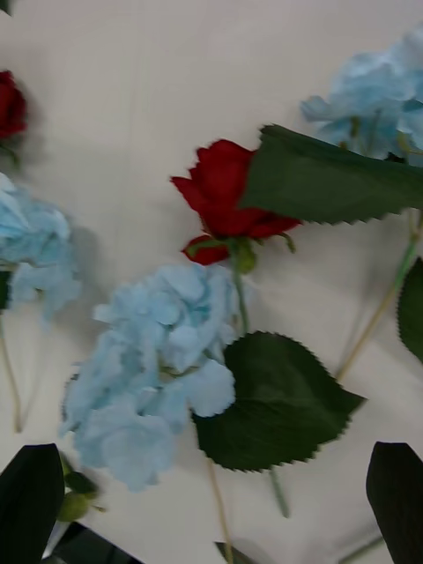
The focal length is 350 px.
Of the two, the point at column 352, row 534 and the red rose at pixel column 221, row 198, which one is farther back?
The point at column 352, row 534
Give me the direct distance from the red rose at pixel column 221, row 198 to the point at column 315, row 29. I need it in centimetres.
14.1 centimetres
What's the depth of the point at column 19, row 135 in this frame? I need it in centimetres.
35.6 centimetres
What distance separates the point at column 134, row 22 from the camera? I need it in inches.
11.3 inches
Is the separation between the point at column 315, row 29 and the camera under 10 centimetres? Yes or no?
No
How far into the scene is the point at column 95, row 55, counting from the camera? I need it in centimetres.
30.7 centimetres
